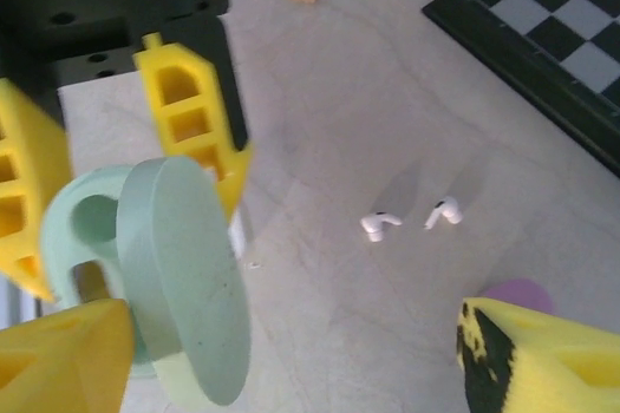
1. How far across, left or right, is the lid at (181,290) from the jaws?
left by 0.9 in
